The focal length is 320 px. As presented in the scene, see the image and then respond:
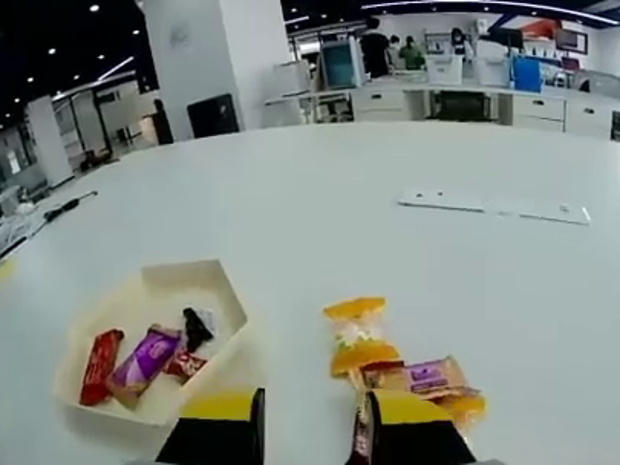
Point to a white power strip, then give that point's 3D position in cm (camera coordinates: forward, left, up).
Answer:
(495, 205), at (40.1, -26.0, 4.1)

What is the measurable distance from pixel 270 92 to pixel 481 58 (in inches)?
77.91

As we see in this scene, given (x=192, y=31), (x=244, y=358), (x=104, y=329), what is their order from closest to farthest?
(x=244, y=358) → (x=104, y=329) → (x=192, y=31)

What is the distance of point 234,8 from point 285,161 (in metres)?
2.58

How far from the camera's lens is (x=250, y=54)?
266.2 cm

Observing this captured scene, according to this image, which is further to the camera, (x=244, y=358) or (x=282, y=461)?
(x=244, y=358)

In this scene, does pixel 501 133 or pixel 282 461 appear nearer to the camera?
pixel 282 461

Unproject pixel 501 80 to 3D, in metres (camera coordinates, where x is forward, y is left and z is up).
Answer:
(1.823, -1.349, 1.108)

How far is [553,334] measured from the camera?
0.20 m

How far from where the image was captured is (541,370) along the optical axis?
0.584 feet

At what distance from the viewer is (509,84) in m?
1.81

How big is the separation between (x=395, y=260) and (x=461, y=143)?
499 millimetres

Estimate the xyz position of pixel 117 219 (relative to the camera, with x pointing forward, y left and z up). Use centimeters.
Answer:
(62.8, 42.9, 3.4)

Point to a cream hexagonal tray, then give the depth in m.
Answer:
(213,295), 0.317 m

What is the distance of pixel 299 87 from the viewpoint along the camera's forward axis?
8.090ft

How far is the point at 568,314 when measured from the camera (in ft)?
0.70

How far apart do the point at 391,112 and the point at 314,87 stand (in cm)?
71.8

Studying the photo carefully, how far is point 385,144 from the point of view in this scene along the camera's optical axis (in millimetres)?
738

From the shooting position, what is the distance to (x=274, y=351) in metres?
0.25
